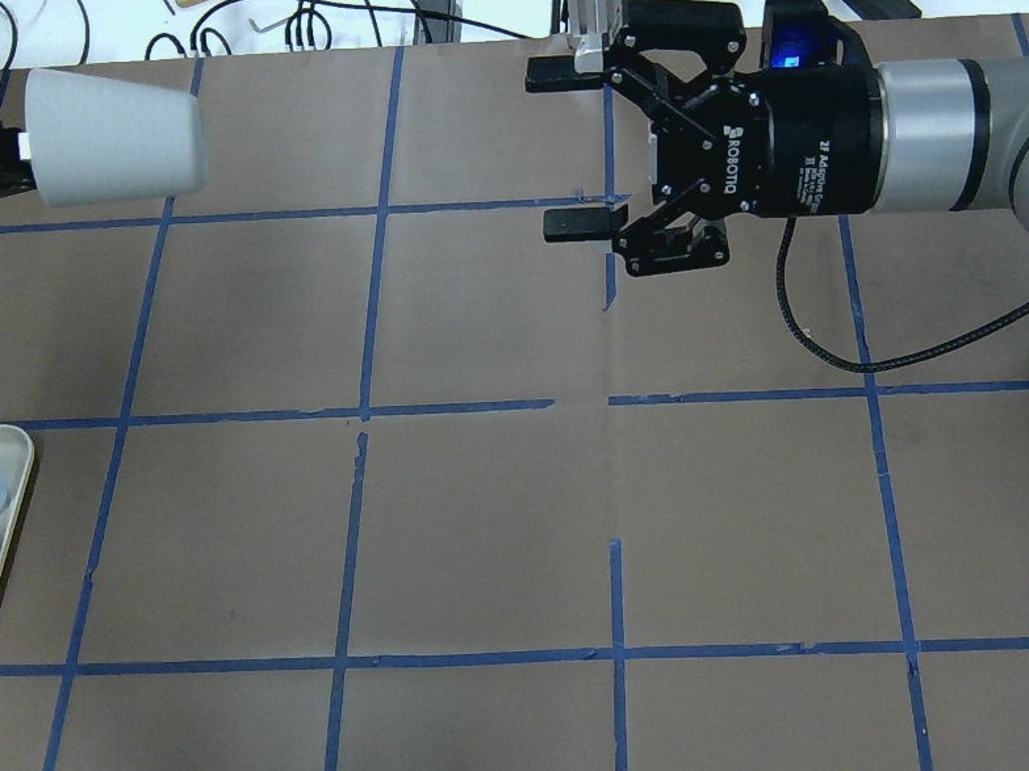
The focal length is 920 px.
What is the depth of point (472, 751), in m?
0.758
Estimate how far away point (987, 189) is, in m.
0.455
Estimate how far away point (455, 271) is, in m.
0.955
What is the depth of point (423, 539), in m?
0.839
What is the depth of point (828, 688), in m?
0.766
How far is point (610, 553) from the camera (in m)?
0.824
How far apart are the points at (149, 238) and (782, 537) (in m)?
0.737
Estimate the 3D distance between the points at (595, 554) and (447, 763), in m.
0.214
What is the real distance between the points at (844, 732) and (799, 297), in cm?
41.0
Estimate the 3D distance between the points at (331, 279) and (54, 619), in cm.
41.1
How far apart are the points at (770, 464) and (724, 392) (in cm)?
8.5
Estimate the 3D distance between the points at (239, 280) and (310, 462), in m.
0.233
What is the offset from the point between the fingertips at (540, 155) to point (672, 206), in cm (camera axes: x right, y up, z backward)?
7.0, -2.7, -0.4
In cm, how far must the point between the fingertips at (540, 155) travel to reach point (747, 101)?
11.1
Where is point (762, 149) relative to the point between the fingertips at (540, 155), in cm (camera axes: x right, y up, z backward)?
11.1, -0.8, 4.1
